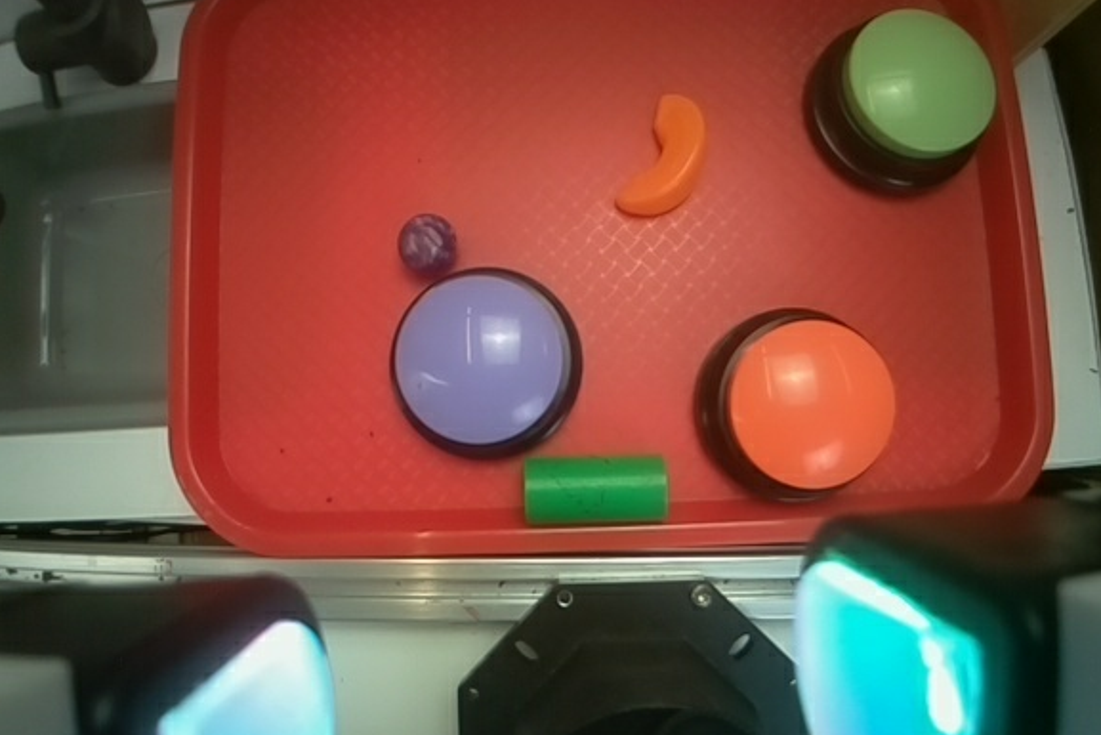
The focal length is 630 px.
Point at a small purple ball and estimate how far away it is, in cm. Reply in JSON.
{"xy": [428, 245], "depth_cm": 28.3}
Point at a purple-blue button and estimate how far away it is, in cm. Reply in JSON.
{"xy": [483, 361], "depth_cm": 26.5}
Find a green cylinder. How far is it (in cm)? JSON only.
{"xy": [596, 489], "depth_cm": 27.0}
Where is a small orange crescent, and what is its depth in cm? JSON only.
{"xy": [668, 161], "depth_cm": 29.3}
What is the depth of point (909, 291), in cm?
30.2
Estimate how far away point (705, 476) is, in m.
0.293
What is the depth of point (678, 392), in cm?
29.6
